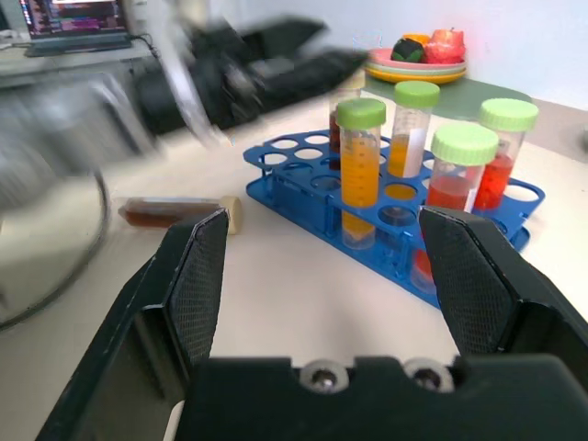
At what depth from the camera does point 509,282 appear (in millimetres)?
65

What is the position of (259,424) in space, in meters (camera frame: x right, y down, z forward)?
(-0.004, 0.026, 0.045)

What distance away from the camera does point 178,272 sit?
2.69 inches

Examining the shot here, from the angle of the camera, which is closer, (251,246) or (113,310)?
(113,310)

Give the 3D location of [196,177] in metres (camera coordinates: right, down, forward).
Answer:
(-0.106, -0.047, 0.411)

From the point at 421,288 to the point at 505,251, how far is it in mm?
187

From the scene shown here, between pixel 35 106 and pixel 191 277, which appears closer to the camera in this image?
pixel 191 277

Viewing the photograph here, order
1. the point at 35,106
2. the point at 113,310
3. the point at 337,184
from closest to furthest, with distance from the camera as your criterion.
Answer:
the point at 113,310
the point at 35,106
the point at 337,184

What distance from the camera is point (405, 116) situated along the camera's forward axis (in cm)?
27.3

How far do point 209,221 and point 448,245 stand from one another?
0.058 m

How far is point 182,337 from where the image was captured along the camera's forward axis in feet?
0.216

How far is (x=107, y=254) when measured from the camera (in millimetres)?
307

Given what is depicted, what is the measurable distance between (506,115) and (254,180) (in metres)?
0.236

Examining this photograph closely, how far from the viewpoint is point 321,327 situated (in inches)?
9.35

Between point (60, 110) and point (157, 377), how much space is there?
0.188 meters

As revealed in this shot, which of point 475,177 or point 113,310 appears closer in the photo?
point 113,310

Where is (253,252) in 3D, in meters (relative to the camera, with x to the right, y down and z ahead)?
(-0.031, 0.027, 0.305)

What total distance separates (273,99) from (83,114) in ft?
0.346

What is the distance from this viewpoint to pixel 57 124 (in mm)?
197

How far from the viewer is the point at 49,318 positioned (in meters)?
0.252

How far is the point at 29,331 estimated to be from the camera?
24.4 centimetres

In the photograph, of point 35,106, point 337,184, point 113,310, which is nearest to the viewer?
point 113,310
